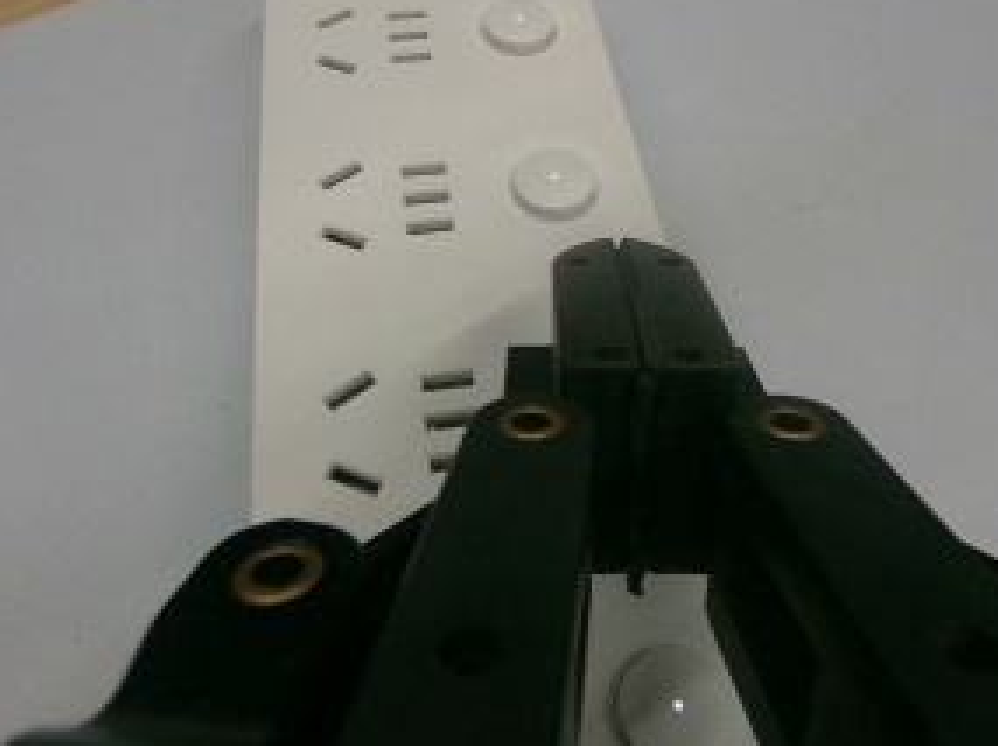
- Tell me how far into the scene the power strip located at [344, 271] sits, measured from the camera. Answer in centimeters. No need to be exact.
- approx. 12 cm
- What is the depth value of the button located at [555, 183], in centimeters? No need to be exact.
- approx. 13 cm
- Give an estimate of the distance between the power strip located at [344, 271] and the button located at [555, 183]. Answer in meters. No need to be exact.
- approx. 0.04 m
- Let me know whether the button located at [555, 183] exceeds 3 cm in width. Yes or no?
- no
